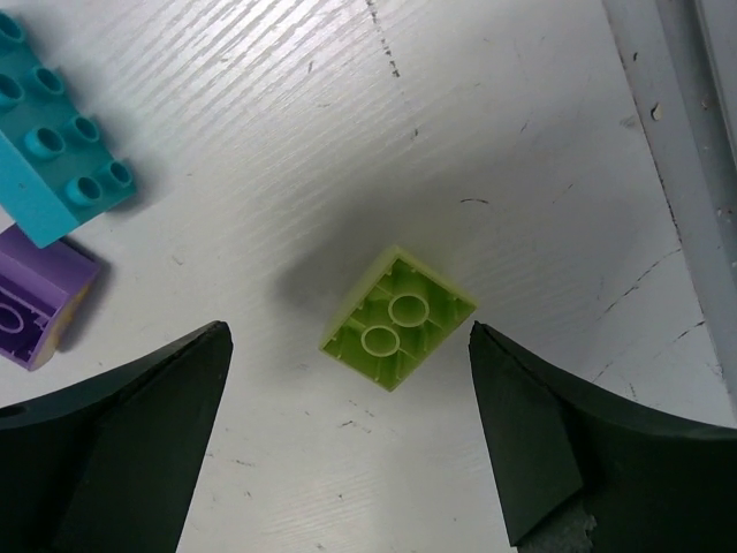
Question: tool tip to the lime green lego at 403,308, distance please
Answer: 20 millimetres

Question: Quick check: fingertips to the long purple lego at 44,282, along the approach axis, how far?
Answer: 21 millimetres

Question: The long purple lego at 44,282 is on the left or the right of the end effector?
A) right
B) left
Answer: B) left

